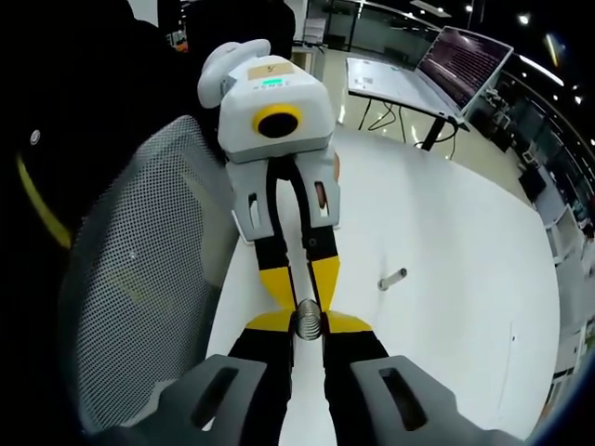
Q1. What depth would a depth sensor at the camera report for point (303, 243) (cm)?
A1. 14.7

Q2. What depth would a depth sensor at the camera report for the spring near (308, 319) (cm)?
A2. 11.4

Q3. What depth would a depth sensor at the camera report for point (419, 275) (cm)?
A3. 25.9

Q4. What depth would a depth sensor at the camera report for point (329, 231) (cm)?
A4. 14.0

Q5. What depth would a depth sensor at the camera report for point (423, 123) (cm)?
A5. 207.3

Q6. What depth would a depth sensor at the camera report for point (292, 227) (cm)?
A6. 28.8

